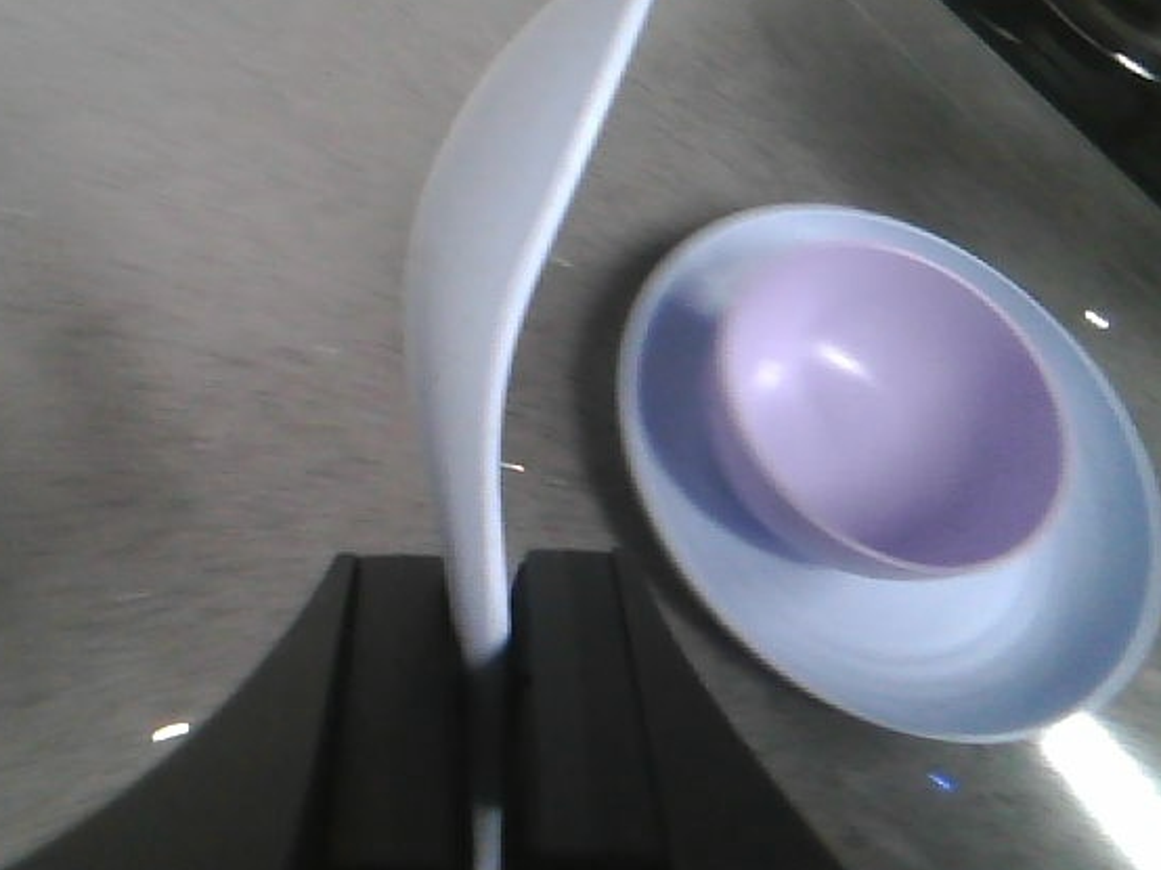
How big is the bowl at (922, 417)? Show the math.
True size ~ 13.2 cm
Edges: (709, 382), (1065, 442)
Apparent size = sqrt((1065 - 709)**2 + (442 - 382)**2) = 361 px
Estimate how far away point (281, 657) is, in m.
0.092
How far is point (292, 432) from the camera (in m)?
0.378
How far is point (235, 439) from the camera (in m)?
0.372
